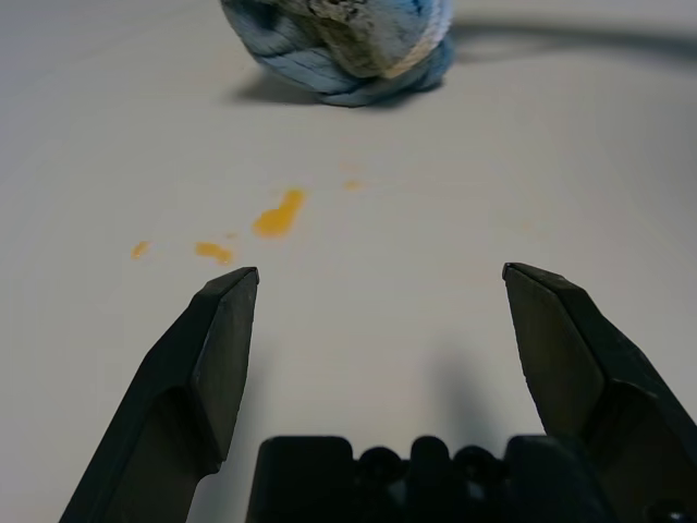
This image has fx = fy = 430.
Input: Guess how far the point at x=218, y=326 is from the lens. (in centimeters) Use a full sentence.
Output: The point at x=218, y=326 has a depth from the camera of 9.1 centimeters.
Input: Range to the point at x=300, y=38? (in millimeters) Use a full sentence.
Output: The camera sees the point at x=300, y=38 at a depth of 285 millimeters.
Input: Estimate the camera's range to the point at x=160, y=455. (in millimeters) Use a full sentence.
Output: The distance between the lens and the point at x=160, y=455 is 71 millimeters.
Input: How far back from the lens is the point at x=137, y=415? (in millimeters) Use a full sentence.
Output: The point at x=137, y=415 sits 68 millimeters from the camera.
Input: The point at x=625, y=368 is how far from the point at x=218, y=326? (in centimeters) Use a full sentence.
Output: The point at x=625, y=368 lies at a distance from the point at x=218, y=326 of about 7.9 centimeters.
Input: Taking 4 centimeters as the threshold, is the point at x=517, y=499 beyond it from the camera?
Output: Yes.
